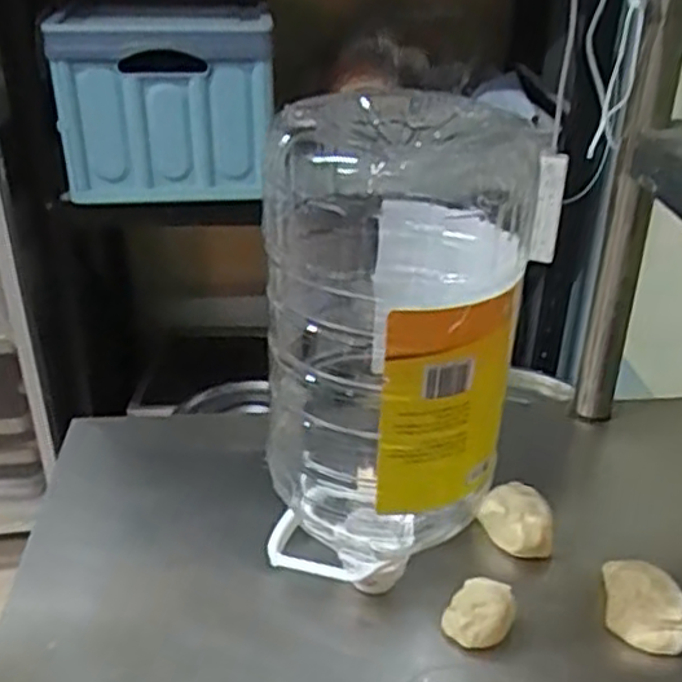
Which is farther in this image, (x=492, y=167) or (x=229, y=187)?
(x=229, y=187)

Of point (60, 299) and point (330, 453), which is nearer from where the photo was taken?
point (330, 453)

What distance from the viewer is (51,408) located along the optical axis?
63.26 inches

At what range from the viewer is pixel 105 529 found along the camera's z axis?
0.698 metres

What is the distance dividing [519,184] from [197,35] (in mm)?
1217

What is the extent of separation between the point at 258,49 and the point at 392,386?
118.6cm

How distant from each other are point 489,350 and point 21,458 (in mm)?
1445

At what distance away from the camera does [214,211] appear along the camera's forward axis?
1544 millimetres

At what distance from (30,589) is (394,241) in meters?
0.390

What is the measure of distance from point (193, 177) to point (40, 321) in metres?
0.396

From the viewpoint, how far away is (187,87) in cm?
149.3

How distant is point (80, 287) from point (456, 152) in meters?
1.348

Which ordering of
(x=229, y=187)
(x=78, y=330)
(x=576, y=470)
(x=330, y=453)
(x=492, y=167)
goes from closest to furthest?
(x=492, y=167) < (x=330, y=453) < (x=576, y=470) < (x=229, y=187) < (x=78, y=330)

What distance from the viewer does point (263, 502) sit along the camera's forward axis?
0.686m

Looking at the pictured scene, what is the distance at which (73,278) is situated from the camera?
1631 millimetres

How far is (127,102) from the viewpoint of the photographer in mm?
1501

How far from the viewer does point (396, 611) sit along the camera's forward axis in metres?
0.595

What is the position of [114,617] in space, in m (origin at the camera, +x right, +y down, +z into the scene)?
(-0.170, 0.208, 0.612)

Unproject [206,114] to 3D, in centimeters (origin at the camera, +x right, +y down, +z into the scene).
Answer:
(-25.1, -42.2, 150.8)

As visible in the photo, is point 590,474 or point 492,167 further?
point 590,474

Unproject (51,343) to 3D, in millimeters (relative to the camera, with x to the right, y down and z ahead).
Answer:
(-559, 5, 1570)

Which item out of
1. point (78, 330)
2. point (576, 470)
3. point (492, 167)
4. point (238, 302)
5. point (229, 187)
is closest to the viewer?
point (492, 167)

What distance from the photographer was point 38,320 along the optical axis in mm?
1530
